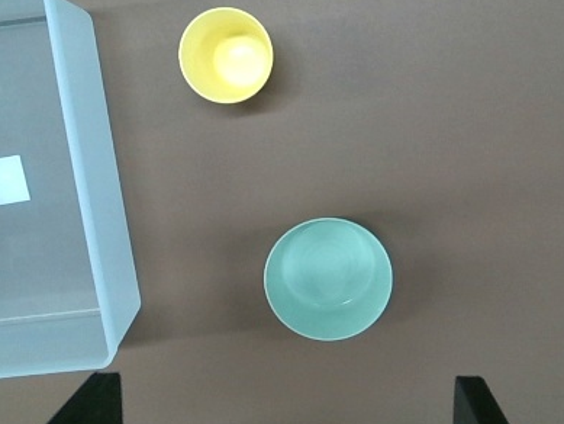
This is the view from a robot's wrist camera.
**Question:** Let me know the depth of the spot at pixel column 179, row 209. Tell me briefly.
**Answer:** Roughly 57.4 cm from the viewpoint.

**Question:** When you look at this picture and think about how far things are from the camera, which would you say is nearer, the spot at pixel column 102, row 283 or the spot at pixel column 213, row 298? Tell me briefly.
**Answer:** I'd say the spot at pixel column 102, row 283.

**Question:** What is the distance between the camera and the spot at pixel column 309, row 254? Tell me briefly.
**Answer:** Estimated at 57.5 cm.

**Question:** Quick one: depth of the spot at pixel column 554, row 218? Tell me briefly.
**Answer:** Its depth is about 54.4 cm.

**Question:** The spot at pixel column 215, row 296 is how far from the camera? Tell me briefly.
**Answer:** 59.2 cm from the camera.

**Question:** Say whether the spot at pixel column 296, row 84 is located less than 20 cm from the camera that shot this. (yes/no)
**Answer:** no

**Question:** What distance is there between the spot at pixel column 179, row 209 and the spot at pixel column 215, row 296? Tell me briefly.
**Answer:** roughly 9.7 cm

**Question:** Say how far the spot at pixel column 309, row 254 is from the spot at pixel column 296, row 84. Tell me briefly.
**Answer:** I'd say 17.0 cm.

